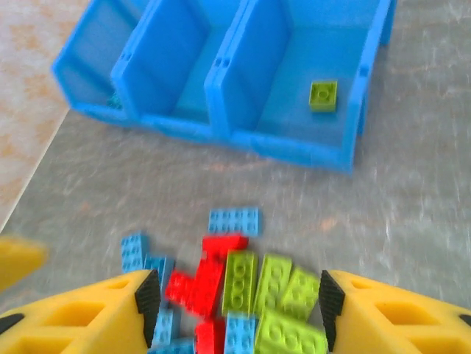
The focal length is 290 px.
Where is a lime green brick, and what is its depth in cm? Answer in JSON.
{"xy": [296, 304], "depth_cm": 29.1}
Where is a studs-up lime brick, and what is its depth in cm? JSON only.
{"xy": [243, 263], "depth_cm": 32.3}
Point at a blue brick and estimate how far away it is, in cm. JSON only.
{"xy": [244, 220], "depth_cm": 34.2}
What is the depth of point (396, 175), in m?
0.317
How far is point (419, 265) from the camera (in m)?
0.281
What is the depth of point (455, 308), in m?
0.066
